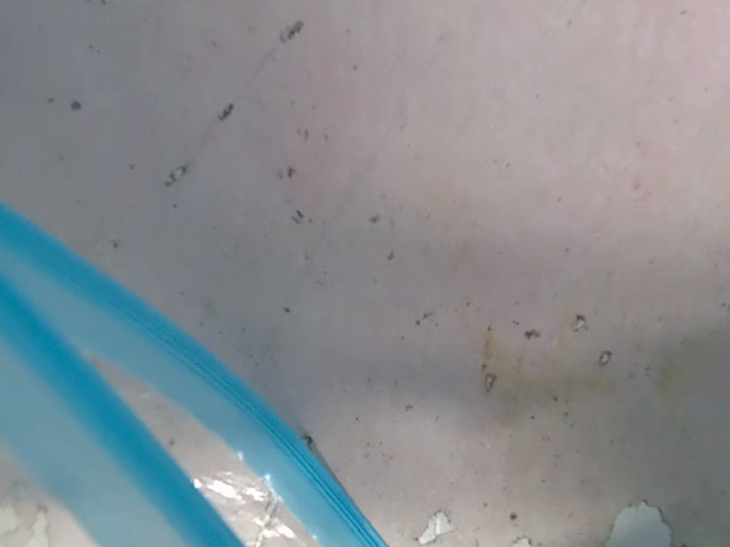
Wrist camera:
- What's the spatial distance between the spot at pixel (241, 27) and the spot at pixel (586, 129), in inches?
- Roughly 2.7 in.
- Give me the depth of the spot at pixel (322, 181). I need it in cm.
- Roughly 12.3 cm.
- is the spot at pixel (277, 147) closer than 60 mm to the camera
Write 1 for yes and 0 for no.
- 0
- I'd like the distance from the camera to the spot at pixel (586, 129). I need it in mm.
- Roughly 134 mm.
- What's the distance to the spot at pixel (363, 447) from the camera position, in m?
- Roughly 0.132 m.
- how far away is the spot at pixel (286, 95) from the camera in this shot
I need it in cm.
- Roughly 12.1 cm.
